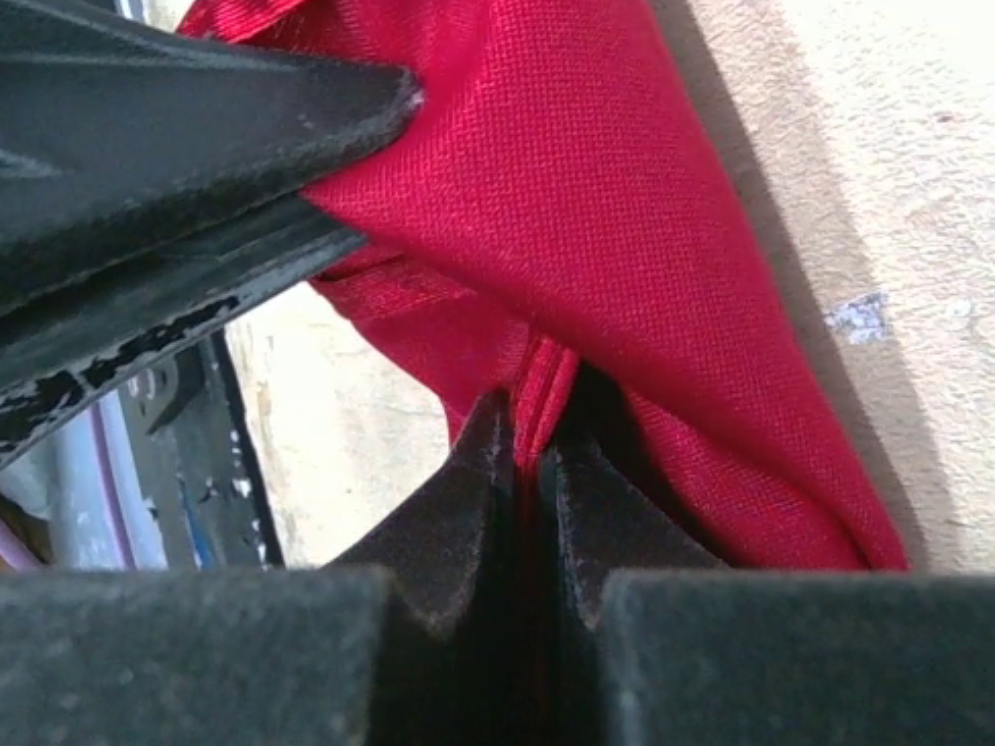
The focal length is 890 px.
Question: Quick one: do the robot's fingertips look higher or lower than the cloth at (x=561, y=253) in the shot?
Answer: lower

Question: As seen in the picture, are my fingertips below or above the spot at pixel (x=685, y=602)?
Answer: above

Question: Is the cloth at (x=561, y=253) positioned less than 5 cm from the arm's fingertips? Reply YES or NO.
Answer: NO

